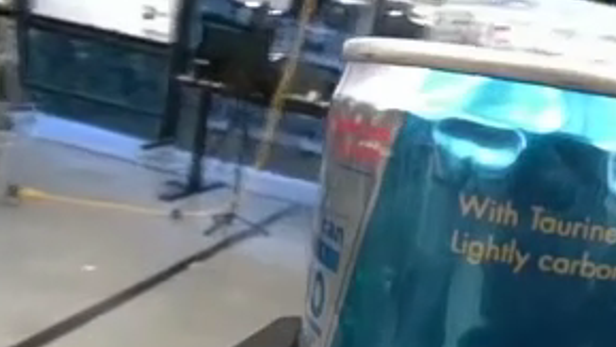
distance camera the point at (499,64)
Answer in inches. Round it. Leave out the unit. 3
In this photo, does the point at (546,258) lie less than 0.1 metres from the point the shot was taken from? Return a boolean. True
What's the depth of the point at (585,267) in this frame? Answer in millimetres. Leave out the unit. 66
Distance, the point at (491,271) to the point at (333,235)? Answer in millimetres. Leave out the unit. 20
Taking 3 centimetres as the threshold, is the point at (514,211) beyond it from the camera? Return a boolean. True
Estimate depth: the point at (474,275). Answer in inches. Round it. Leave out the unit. 3
